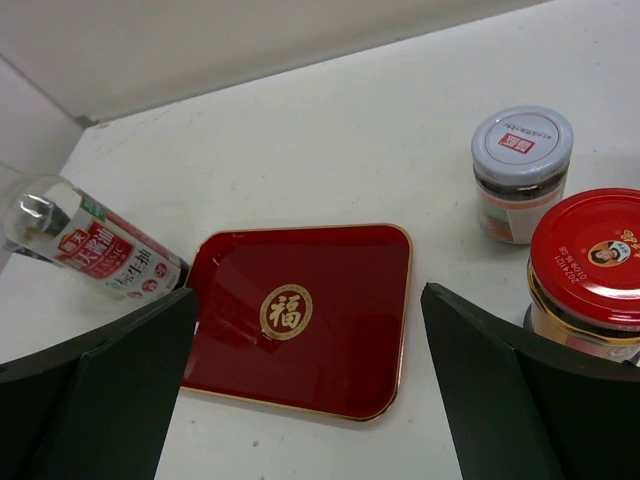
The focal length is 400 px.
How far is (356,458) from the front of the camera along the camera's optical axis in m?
0.287

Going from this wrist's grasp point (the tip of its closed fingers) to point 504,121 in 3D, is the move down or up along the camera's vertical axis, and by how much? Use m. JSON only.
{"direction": "up", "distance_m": 0.103}

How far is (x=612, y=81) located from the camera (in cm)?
36.2

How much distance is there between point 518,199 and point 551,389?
0.751ft

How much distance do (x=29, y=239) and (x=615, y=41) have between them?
563 millimetres

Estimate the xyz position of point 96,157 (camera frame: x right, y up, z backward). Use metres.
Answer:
(-0.395, 0.151, -0.683)

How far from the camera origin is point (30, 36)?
2.108 feet

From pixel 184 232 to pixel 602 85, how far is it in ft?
1.544

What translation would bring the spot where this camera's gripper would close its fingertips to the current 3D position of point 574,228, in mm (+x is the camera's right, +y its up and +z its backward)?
(119, 26, -26)

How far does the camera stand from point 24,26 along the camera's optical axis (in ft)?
2.059

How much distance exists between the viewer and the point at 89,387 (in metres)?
0.081

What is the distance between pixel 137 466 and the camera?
0.101 m

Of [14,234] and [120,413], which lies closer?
[120,413]

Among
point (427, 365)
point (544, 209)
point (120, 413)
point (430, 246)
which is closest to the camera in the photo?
point (120, 413)

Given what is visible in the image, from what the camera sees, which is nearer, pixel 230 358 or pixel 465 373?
pixel 465 373

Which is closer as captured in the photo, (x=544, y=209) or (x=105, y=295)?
(x=544, y=209)

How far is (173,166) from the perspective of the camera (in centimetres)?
57.3

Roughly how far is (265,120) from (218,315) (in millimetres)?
283

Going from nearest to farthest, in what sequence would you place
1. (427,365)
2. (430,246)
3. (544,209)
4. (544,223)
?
(544,223) < (544,209) < (427,365) < (430,246)

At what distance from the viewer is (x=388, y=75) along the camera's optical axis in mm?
489

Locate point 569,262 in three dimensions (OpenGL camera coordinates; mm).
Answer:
(107, -8, -169)

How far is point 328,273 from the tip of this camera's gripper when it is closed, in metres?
0.226

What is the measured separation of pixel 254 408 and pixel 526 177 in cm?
27.8

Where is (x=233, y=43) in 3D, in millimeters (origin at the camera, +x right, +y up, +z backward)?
(-136, 308, -601)

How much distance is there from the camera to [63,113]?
2.608 ft

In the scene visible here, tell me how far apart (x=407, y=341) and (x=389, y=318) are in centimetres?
2.4

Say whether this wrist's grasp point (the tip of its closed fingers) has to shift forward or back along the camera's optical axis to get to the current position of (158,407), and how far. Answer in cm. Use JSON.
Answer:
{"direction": "back", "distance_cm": 3.5}
